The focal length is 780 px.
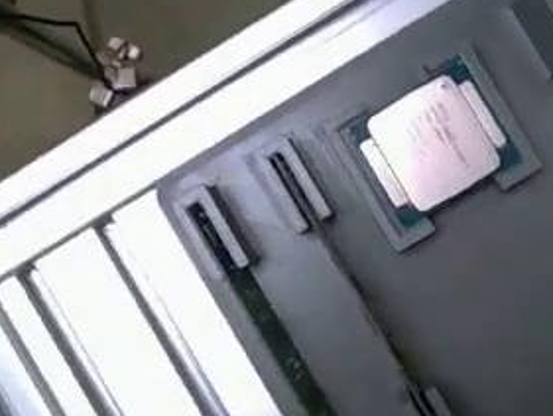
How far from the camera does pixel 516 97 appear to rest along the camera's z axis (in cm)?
30.4

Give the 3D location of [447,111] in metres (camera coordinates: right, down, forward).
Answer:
(0.065, -0.036, 0.293)

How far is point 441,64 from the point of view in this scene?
299 mm

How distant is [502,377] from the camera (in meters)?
0.300

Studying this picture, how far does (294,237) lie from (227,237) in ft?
0.107

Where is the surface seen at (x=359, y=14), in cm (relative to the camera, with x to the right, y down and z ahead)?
(3.4, -7.9, 32.2)

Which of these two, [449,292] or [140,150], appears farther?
[140,150]

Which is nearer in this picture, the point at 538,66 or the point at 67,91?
the point at 538,66

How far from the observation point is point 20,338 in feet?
1.087

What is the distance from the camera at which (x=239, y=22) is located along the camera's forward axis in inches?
46.58

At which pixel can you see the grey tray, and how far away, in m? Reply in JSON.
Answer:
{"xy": [552, 304], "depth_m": 0.299}

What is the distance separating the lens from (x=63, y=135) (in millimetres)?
1217

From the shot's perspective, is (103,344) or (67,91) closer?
(103,344)

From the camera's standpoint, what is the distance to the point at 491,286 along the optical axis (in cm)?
30.2

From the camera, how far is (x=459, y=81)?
0.970ft

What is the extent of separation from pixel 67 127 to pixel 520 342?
1.021 metres

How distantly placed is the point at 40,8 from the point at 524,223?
3.497 ft

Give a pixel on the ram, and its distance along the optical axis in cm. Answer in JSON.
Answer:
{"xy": [280, 347], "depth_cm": 30.6}

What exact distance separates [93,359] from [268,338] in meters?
0.080
